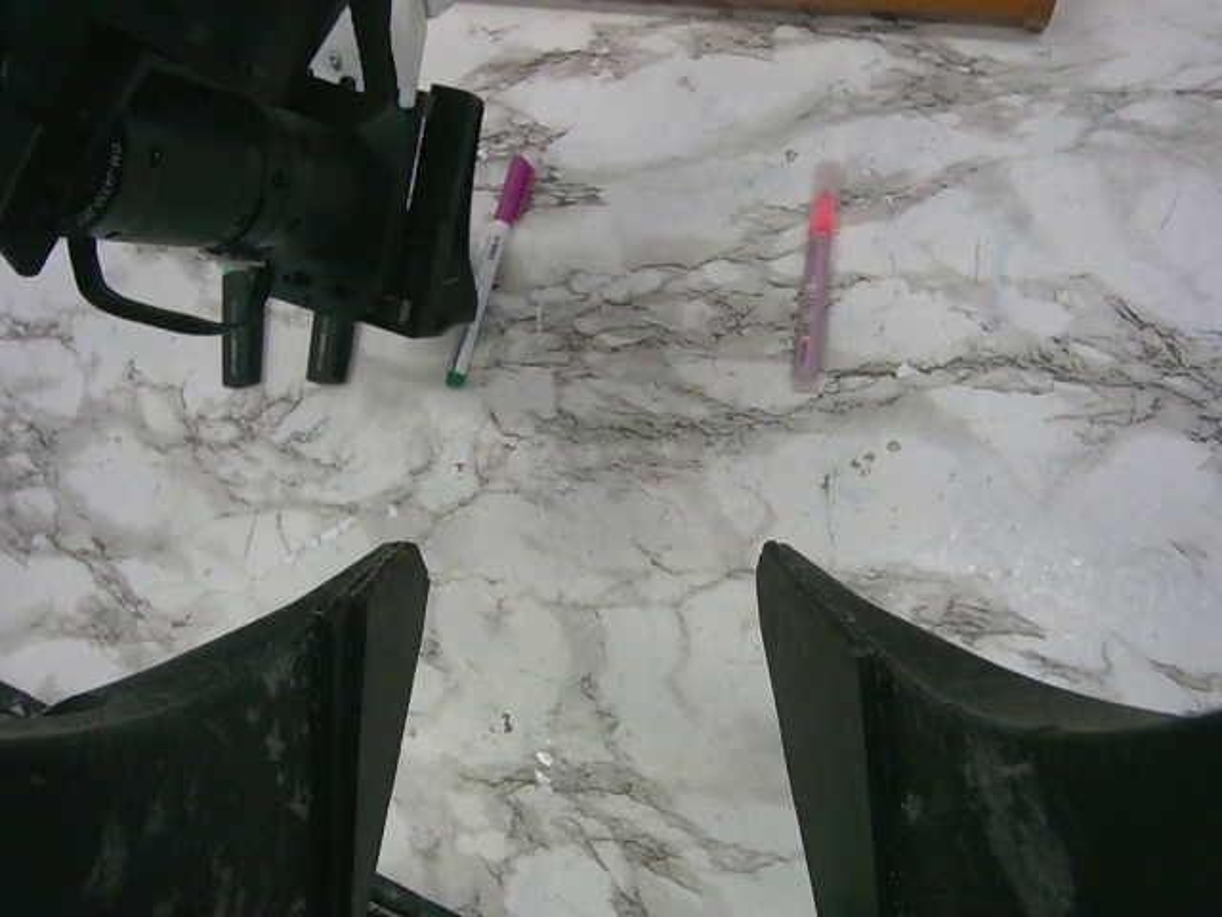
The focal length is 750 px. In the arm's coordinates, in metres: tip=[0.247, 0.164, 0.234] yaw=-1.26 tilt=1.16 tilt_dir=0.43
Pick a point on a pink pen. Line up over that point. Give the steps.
Pink pen: at (816, 285)
Spot straight below the gripper: (740, 625)
Offset right in the picture ≈ 0.050 m
Offset up in the picture ≈ 0.162 m
Picture right, in the arm's axes = (cos(yaw), sin(yaw)) = (cos(-1.26), sin(-1.26)) = (0.306, -0.952)
Picture up, in the arm's axes = (-sin(yaw), cos(yaw)) = (0.952, 0.306)
Move = offset right × picture right + offset up × picture up = 0.050 × (0.306, -0.952) + 0.162 × (0.952, 0.306) = (0.170, 0.002) m
Target = tip + move = (0.247, 0.164) + (0.170, 0.002) = (0.417, 0.166) m
Length of the move = √(0.170² + 0.002²) = 0.170 m
Already lined up (within 0.02 m)? 0.170 ≥ 0.02, so no
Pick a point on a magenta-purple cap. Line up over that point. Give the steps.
Magenta-purple cap: at (516, 191)
Spot straight below the gripper: (740, 625)
Offset right in the picture ≈ -0.112 m
Offset up in the picture ≈ 0.248 m
Picture right, in the arm's axes = (cos(yaw), sin(yaw)) = (cos(-1.26), sin(-1.26)) = (0.306, -0.952)
Picture up, in the arm's axes = (-sin(yaw), cos(yaw)) = (0.952, 0.306)
Move = offset right × picture right + offset up × picture up = -0.112 × (0.306, -0.952) + 0.248 × (0.952, 0.306) = (0.202, 0.183) m
Target = tip + move = (0.247, 0.164) + (0.202, 0.183) = (0.449, 0.347) m
Length of the move = √(0.202² + 0.183²) = 0.273 m
Already lined up (within 0.02 m)? 0.273 ≥ 0.02, so no
